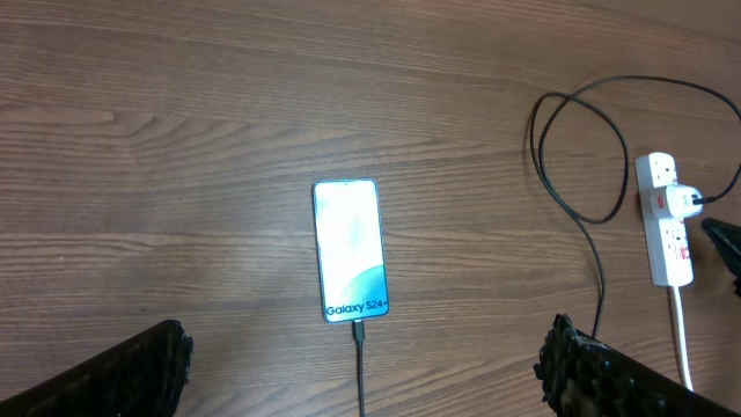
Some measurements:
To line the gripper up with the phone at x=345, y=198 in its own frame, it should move 3.0 centimetres to the left and 10.7 centimetres down.
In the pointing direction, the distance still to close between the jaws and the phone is 32.3 centimetres.
